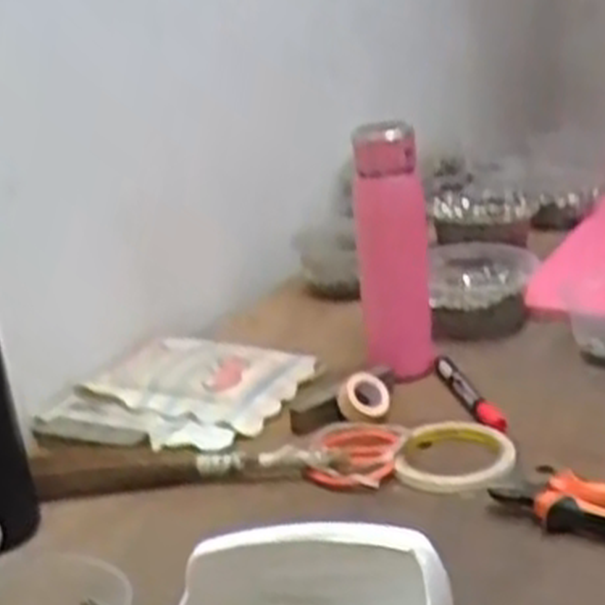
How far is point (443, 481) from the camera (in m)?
0.806
